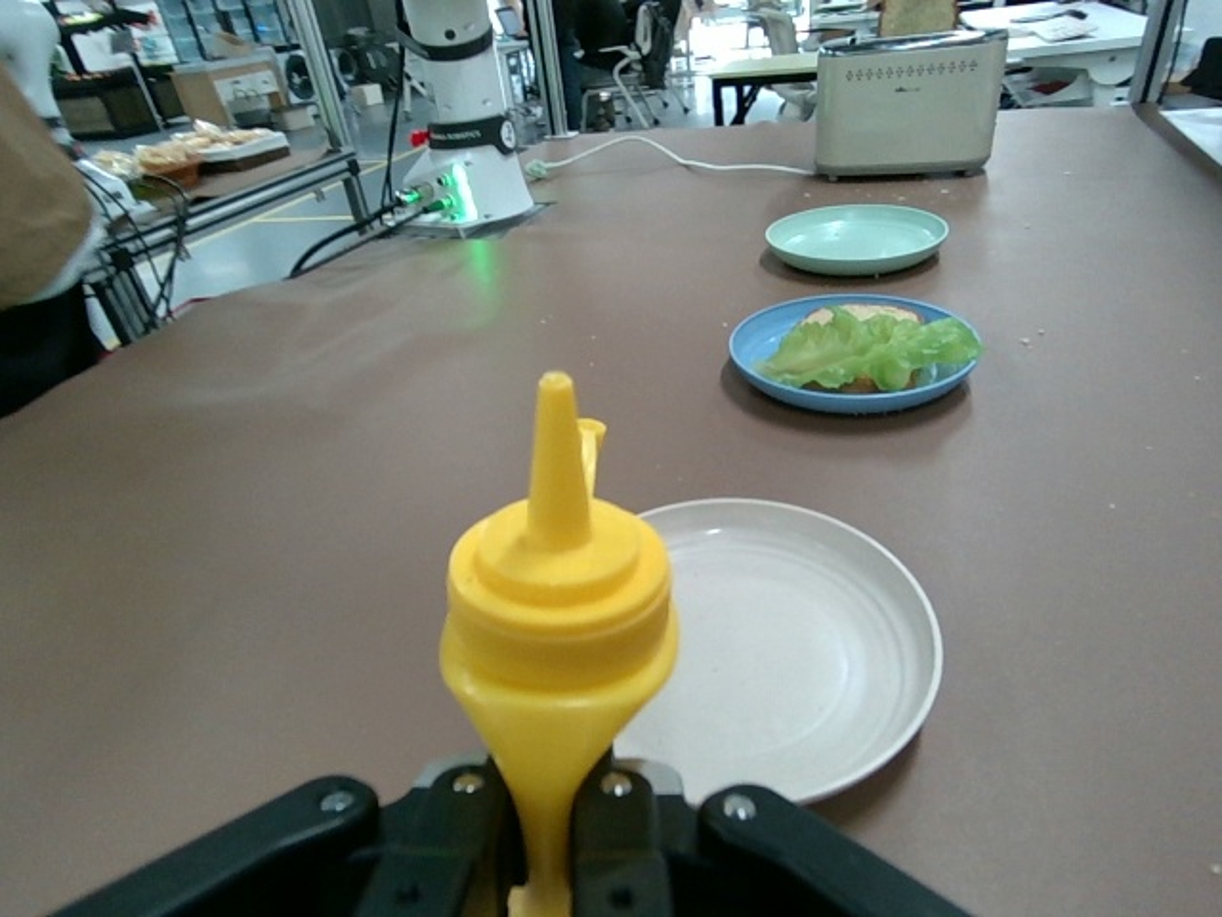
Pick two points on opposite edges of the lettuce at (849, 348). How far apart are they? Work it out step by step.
Real size ~ 14.8 cm
Edges: (780, 346), (979, 353)
Size in the image = sqrt((979 - 780)**2 + (353 - 346)**2) = 199 px
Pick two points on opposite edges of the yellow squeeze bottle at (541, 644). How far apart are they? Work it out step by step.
Real size ~ 4.0 cm
Edges: (442, 644), (676, 644)
Size in the image = 676 - 442 = 234 px
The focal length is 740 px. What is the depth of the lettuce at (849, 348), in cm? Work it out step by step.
Depth = focal length * real size / size in the image = 740 * 14.8 / 199 = 55.0 cm
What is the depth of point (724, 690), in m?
0.354
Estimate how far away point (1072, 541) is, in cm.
42.0
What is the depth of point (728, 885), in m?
0.105
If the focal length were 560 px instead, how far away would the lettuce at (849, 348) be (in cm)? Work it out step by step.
Depth = focal length * real size / size in the image = 560 * 14.8 / 199 = 41.6 cm
